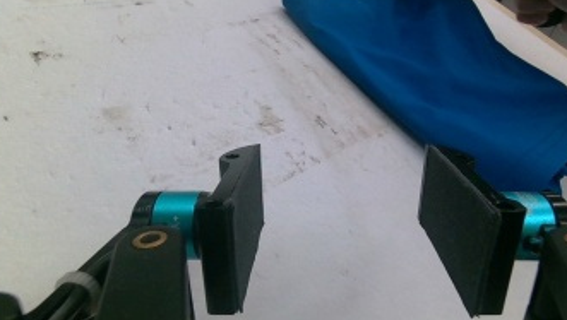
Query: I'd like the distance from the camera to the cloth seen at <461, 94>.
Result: 27 cm.
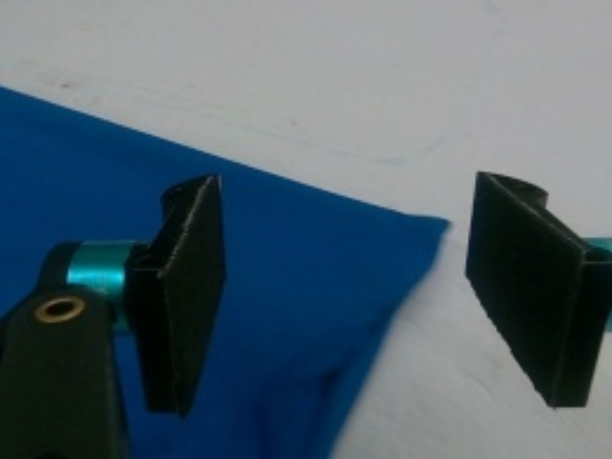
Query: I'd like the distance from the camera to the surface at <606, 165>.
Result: 23 cm.
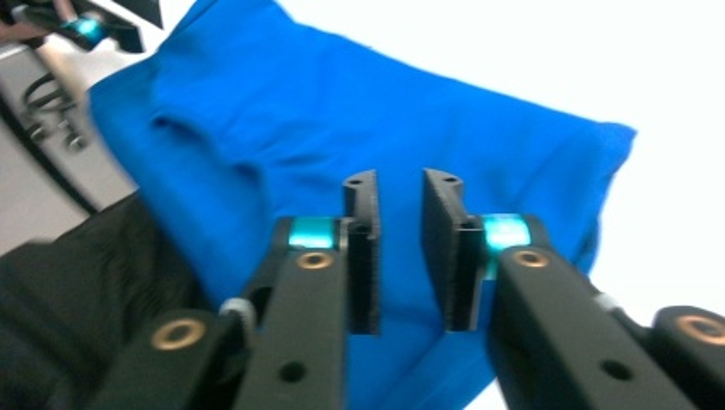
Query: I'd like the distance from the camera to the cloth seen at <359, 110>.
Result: 23 cm.
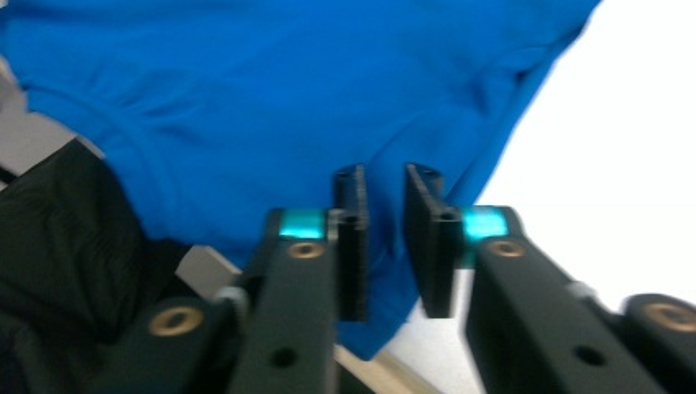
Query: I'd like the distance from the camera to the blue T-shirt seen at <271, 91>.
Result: 19 cm.
